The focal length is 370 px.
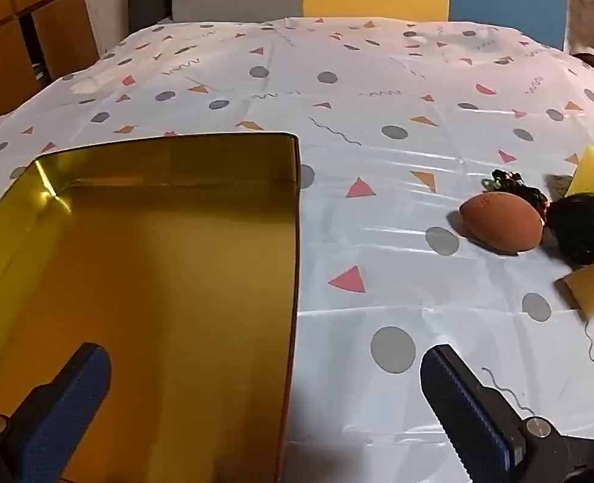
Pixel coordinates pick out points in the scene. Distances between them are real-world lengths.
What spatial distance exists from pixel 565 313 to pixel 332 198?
0.750 ft

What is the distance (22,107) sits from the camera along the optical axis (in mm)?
537

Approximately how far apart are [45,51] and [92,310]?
1.17m

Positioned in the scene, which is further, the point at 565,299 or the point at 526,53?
the point at 526,53

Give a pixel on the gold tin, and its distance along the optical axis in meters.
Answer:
(123, 250), 0.284 meters

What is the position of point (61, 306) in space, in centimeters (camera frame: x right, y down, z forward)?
(-18.2, 5.2, 24.5)

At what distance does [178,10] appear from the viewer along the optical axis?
871mm

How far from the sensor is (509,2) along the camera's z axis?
714mm

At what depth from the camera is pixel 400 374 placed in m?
0.21

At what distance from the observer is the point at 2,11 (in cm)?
68.6

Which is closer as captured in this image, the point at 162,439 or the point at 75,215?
the point at 162,439

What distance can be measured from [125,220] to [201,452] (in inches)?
8.43

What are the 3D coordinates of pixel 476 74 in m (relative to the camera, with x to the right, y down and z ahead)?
(0.319, -0.286, 0.548)

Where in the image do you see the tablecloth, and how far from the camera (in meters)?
(389, 153), 0.377 meters

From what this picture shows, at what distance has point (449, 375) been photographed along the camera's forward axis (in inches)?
3.58

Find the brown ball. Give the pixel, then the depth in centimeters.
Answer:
(501, 224), 26.7 centimeters

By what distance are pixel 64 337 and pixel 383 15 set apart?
37.84 inches

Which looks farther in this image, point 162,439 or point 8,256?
point 8,256

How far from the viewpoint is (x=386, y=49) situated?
0.64 meters

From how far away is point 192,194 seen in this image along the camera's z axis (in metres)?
0.33
